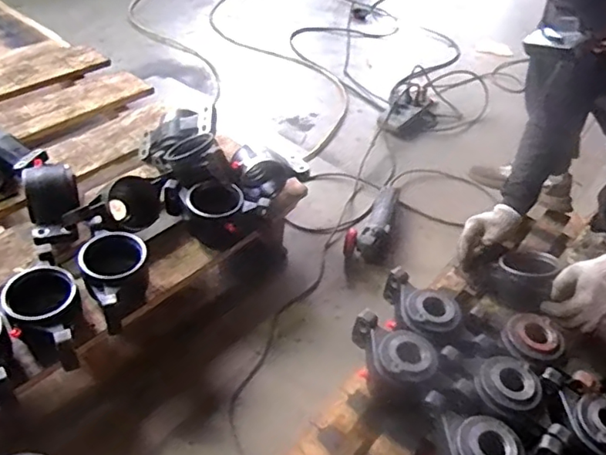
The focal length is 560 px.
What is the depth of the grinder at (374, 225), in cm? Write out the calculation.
Opposite edges: (386, 186), (368, 263)
Physical size ≈ 20.2 cm
Size in the image = √((386 - 368)² + (263 - 186)²) = 79 px
Depth = focal length · physical size / size in the image = 560 · 20.2 / 79 = 143.2 cm
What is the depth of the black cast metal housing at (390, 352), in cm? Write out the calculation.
Opposite edges: (352, 330), (437, 371)
Physical size ≈ 16.7 cm
Size in the image = √((437 - 352)² + (371 - 330)²) = 94 px
Depth = focal length · physical size / size in the image = 560 · 16.7 / 94 = 99.5 cm
